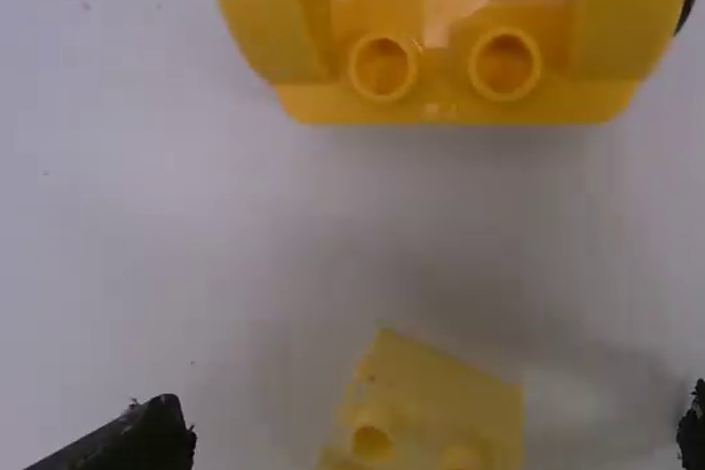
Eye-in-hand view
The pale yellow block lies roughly 0.6 centimeters from the fingertips.
